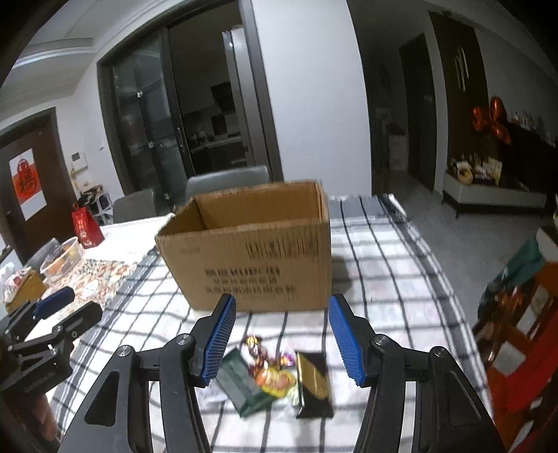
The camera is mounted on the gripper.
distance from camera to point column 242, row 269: 26.5 centimetres
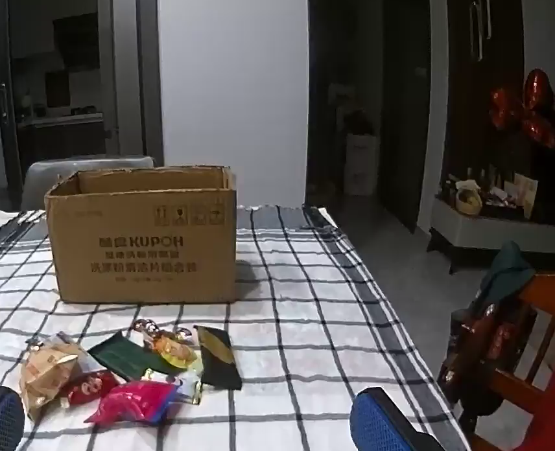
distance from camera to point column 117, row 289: 47.1 centimetres
